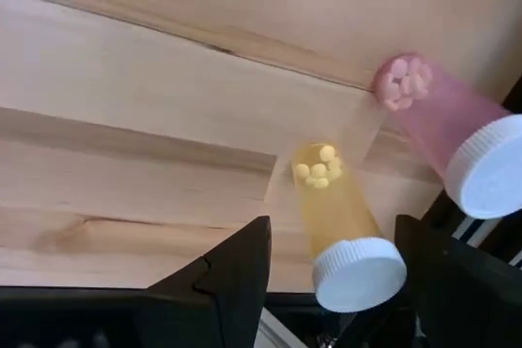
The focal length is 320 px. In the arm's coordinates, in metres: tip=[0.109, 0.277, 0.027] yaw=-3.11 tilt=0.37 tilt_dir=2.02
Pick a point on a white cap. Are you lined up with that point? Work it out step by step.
White cap: at (360, 274)
Going straight down, the gripper lands at: (339, 227)
Gap right in the picture ≈ -0.002 m
Gap up in the picture ≈ 0.013 m (measured parallel to the ground, though from here the point appears below the landing spot)
Picture right, in the arm's axes = (cos(yaw), sin(yaw)) = (cos(-3.11), sin(-3.11)) = (-1.000, -0.032)
Picture up, in the arm's axes = (-sin(yaw), cos(yaw)) = (0.032, -1.000)
Move = gap right × picture right + gap up × picture up = -0.002 × (-1.000, -0.032) + 0.013 × (0.032, -1.000) = (0.002, -0.013) m
Target = tip + move = (0.109, 0.277) + (0.002, -0.013) = (0.111, 0.264) m
Length of the move = √(0.002² + (-0.013)²) = 0.013 m
Lined up (within 0.02 m)? 0.013 < 0.02, so yes
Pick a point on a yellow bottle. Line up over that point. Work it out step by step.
Yellow bottle: at (336, 217)
Going straight down, the gripper lands at: (339, 227)
Gap right in the picture ≈ -0.004 m
Gap up in the picture ≈ 0.014 m
Picture right, in the arm's axes = (cos(yaw), sin(yaw)) = (cos(-3.11), sin(-3.11)) = (-1.000, -0.032)
Picture up, in the arm's axes = (-sin(yaw), cos(yaw)) = (0.032, -1.000)
Move = gap right × picture right + gap up × picture up = -0.004 × (-1.000, -0.032) + 0.014 × (0.032, -1.000) = (0.004, -0.014) m
Target = tip + move = (0.109, 0.277) + (0.004, -0.014) = (0.113, 0.263) m
Length of the move = √(0.004² + (-0.014)²) = 0.015 m
Lined up before the move (within 0.02 m)? 0.015 < 0.02, so yes
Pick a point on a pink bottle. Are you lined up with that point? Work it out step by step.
Pink bottle: at (457, 127)
Going straight down, the gripper lands at: (339, 227)
Gap right in the picture ≈ 0.025 m
Gap up in the picture ≈ 0.042 m
Picture right, in the arm's axes = (cos(yaw), sin(yaw)) = (cos(-3.11), sin(-3.11)) = (-1.000, -0.032)
Picture up, in the arm's axes = (-sin(yaw), cos(yaw)) = (0.032, -1.000)
Move = gap right × picture right + gap up × picture up = 0.025 × (-1.000, -0.032) + 0.042 × (0.032, -1.000) = (-0.024, -0.043) m
Target = tip + move = (0.109, 0.277) + (-0.024, -0.043) = (0.085, 0.234) m
Length of the move = √((-0.024)² + (-0.043)²) = 0.049 m
Lined up (within 0.02 m)? 0.049 ≥ 0.02, so no
